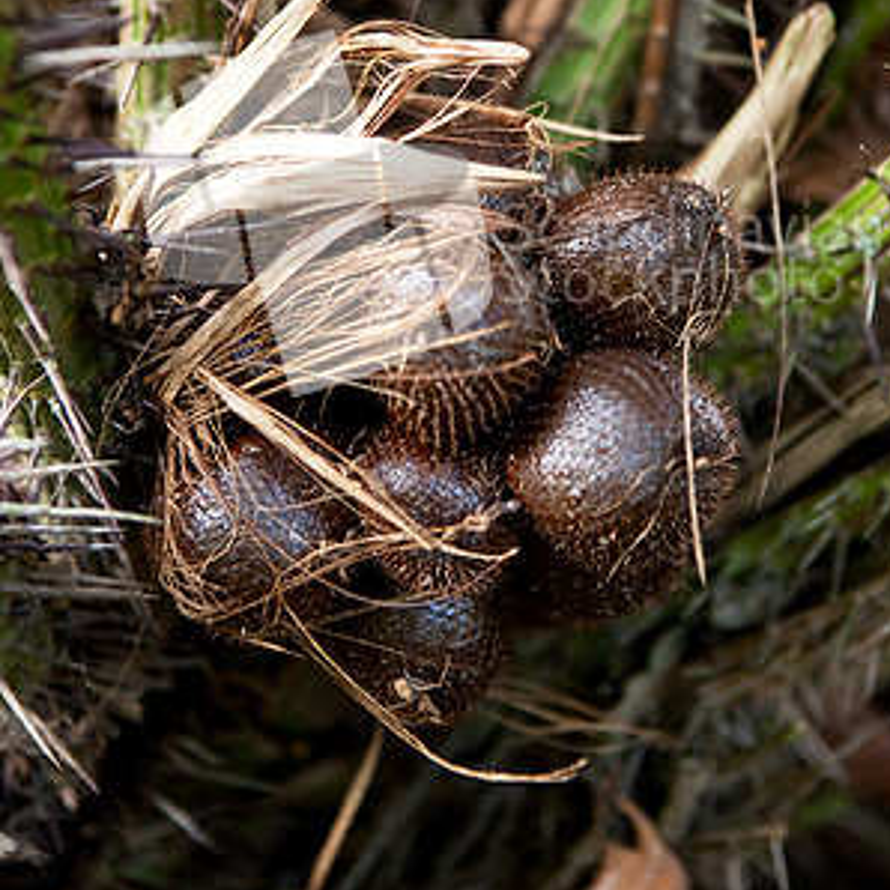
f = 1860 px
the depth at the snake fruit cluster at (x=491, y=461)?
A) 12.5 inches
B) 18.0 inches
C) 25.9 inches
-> B
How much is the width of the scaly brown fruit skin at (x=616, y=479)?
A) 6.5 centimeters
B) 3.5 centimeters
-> A
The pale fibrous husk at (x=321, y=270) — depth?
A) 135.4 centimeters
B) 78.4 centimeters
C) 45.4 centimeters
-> C
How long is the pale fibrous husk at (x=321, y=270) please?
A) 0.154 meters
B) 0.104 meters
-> A
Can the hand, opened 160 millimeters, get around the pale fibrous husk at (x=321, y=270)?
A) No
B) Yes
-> B
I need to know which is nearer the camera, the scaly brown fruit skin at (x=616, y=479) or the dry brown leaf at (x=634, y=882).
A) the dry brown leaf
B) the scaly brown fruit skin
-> B
